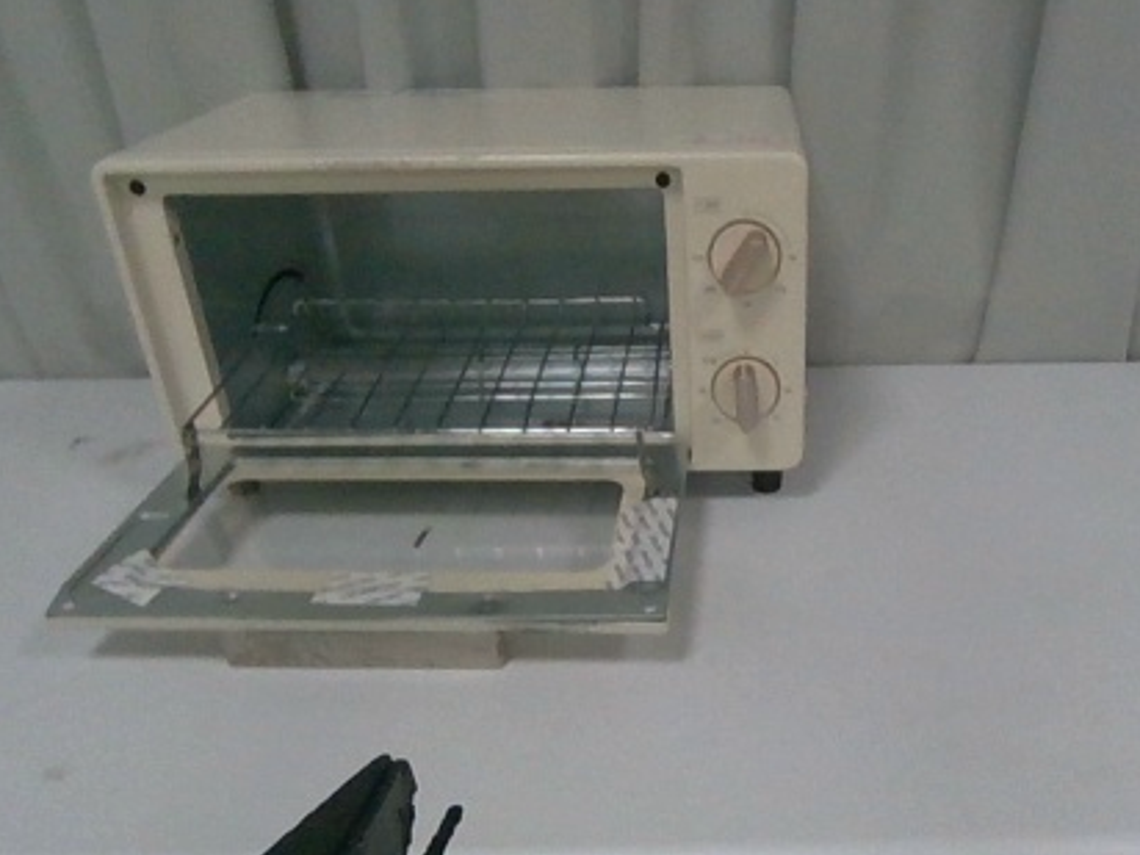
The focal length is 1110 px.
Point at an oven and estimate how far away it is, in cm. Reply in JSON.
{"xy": [457, 330], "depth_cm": 75.8}
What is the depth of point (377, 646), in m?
0.526
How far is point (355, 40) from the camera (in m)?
0.688
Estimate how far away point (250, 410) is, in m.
0.638
